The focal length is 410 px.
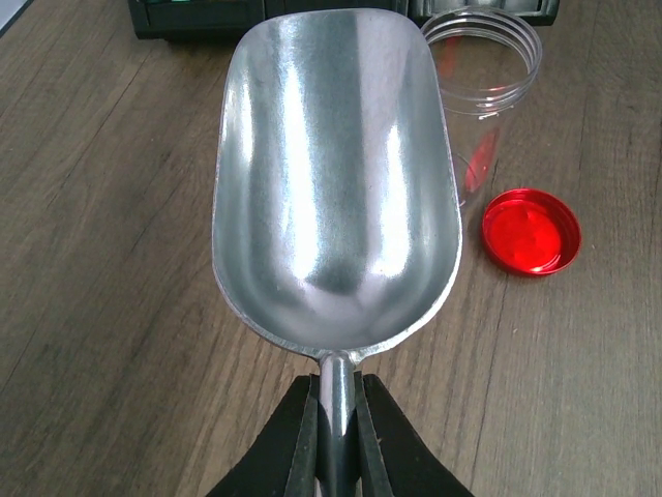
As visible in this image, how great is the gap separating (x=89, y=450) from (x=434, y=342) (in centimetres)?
22.4

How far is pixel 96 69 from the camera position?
1.264 feet

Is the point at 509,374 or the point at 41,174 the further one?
the point at 41,174

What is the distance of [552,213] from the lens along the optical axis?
0.287m

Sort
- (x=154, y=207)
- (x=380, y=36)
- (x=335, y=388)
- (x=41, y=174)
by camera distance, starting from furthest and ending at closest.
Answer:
(x=41, y=174), (x=154, y=207), (x=380, y=36), (x=335, y=388)

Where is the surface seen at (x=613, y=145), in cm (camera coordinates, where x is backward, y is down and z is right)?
(-31.4, -8.4, 21.9)

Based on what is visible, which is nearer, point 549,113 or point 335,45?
point 335,45

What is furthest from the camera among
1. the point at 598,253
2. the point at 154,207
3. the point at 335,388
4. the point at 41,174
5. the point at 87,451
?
the point at 41,174

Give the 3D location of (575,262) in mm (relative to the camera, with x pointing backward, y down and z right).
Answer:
(-277, 7, 165)

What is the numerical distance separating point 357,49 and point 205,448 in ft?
0.767

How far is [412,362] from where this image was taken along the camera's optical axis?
0.838 feet

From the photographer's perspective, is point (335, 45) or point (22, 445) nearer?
point (335, 45)

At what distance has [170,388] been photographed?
0.846ft

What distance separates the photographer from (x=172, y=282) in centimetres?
28.9

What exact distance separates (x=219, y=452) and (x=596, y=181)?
0.323m

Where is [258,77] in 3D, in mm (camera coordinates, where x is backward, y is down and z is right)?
(-109, -47, -21)

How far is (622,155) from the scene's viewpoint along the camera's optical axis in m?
0.310

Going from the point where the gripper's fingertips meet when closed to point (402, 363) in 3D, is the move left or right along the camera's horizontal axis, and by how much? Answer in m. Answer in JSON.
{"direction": "right", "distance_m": 0.042}

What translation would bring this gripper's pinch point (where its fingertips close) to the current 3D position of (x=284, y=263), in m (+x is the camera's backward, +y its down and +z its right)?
(-0.002, -0.032, -0.013)

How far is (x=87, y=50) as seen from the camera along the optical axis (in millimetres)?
397

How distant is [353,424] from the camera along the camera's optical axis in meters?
0.076

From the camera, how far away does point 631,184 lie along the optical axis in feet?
0.981

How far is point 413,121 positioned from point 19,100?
430 millimetres

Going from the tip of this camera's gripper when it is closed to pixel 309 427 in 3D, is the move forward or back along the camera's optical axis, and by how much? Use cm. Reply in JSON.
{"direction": "back", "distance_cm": 2.4}

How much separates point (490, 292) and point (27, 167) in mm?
386

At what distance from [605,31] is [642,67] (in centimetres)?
5.1

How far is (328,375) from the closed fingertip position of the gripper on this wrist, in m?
0.020
